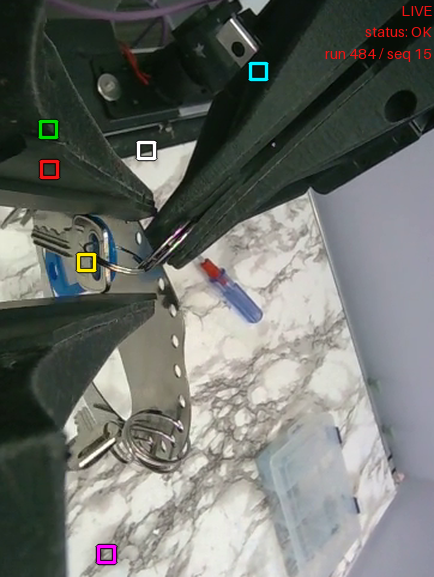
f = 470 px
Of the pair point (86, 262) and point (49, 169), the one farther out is point (86, 262).
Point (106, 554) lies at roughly 48.0 centimeters from the camera.
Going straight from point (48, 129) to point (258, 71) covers 9.8 centimeters.
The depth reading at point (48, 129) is 6.8 centimeters.
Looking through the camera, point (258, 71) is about 14.6 centimeters away.
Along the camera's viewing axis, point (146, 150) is 55.6 centimeters out.
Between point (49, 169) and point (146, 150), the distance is 50.3 centimeters.
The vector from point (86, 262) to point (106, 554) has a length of 43.1 centimeters.
